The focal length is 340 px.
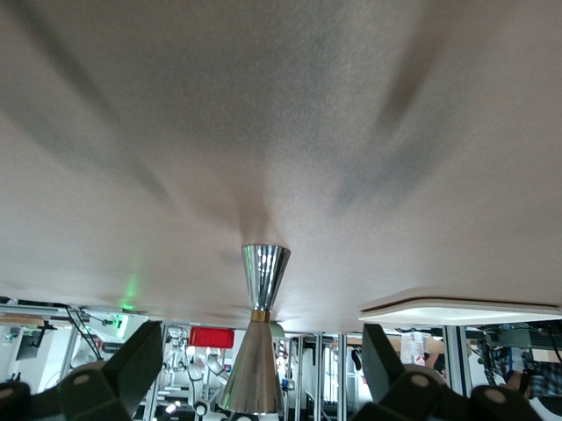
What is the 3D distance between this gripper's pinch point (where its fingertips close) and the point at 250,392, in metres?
0.083

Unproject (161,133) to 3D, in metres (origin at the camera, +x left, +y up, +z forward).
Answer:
(0.045, 0.030, 0.125)

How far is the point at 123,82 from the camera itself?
0.100 metres

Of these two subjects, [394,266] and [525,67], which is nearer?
[525,67]

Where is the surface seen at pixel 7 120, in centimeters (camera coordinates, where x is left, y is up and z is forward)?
(10.1, 3.4, 12.3)

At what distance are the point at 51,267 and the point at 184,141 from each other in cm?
40.9

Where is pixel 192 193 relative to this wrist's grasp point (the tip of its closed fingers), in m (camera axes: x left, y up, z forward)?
(0.037, 0.073, 0.011)

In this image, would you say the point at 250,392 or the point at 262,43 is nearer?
the point at 262,43

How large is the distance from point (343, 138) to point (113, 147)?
0.091m

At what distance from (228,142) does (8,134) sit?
0.087 m

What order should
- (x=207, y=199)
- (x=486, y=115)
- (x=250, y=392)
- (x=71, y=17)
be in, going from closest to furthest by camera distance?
(x=71, y=17) < (x=486, y=115) < (x=207, y=199) < (x=250, y=392)

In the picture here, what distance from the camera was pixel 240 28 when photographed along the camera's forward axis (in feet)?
0.263

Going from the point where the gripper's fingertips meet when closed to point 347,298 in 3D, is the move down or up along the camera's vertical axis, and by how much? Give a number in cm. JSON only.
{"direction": "down", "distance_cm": 6.8}

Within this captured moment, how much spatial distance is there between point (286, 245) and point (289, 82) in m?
0.176

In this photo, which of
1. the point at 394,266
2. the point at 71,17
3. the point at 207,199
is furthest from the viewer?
the point at 394,266

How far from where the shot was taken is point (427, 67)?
0.287 feet

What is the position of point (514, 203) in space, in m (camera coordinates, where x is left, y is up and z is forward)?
(-0.110, 0.005, 0.161)

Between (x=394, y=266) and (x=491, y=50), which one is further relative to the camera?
(x=394, y=266)

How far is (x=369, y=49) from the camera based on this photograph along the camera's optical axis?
0.084 m

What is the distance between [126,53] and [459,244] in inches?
8.73

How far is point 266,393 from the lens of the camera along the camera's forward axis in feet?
0.742

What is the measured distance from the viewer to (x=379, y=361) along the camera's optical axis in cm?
12.2

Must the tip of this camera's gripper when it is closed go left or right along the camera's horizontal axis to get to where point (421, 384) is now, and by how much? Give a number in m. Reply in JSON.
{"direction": "right", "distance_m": 0.052}

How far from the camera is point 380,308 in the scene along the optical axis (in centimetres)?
61.8

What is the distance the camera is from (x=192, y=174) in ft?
0.510

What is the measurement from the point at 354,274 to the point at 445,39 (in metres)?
0.286

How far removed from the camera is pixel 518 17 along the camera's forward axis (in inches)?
2.89
